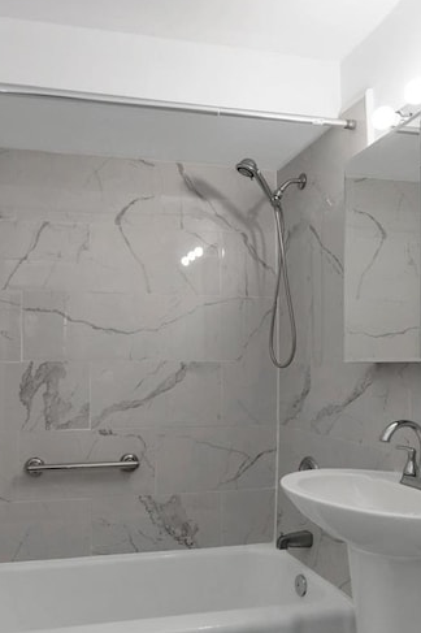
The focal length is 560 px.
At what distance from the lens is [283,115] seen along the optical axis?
2.16 metres

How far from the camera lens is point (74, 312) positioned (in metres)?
2.49

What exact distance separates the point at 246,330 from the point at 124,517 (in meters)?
1.06

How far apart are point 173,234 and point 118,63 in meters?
0.77

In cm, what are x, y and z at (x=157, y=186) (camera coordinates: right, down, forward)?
(-26, -59, 266)

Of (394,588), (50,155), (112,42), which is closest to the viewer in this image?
(394,588)

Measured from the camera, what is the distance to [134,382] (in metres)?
2.55

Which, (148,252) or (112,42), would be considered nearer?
(112,42)

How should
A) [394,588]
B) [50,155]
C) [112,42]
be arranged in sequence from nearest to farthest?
1. [394,588]
2. [112,42]
3. [50,155]

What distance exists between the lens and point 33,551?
2331 mm

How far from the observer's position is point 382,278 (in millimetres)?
1950

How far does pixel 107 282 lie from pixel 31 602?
1454mm

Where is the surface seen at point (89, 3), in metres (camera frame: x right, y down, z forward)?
(-0.42, -1.04, 1.98)

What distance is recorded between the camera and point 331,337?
7.66 feet

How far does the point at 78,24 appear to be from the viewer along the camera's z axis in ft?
6.87

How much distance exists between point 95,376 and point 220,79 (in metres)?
1.31

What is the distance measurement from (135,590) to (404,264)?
5.78 feet

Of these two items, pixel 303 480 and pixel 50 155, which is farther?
pixel 50 155

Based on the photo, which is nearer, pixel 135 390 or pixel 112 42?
pixel 112 42

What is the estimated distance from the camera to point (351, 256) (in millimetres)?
2115

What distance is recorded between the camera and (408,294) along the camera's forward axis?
5.98 ft

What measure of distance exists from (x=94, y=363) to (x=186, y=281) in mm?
581

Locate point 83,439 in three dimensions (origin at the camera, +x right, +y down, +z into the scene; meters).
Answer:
(-0.58, 0.57, 2.45)
